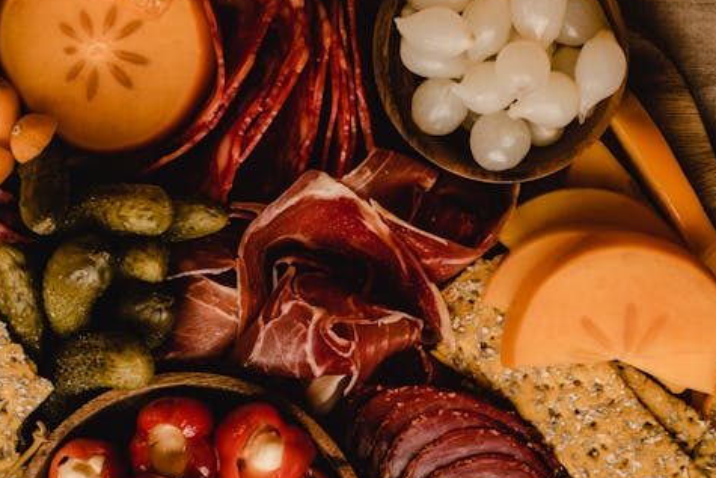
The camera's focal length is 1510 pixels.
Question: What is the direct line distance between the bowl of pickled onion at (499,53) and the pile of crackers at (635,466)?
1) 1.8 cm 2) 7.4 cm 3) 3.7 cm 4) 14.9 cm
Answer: 4)

